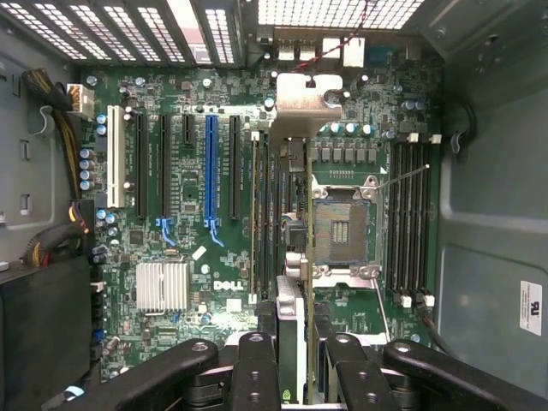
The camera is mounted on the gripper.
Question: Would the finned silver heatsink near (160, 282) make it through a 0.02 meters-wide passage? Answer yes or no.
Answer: no

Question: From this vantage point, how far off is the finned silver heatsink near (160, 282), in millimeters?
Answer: Depth: 295 millimeters.

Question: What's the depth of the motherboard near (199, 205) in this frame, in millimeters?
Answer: I'd estimate 300 millimeters.

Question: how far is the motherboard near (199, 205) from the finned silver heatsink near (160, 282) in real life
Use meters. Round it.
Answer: I get 0.07 meters.

